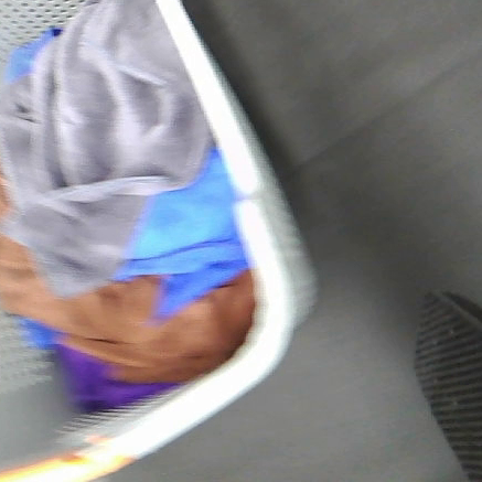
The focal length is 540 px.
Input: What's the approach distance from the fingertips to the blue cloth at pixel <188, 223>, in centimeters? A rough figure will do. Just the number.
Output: 29
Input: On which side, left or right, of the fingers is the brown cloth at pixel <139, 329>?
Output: left
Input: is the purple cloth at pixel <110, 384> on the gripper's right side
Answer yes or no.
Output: no
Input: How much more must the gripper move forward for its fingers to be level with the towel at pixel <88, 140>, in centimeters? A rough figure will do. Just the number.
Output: 34
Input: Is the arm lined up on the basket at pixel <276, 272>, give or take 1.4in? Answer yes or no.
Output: no
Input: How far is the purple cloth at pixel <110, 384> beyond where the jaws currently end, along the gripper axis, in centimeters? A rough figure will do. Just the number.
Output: 26
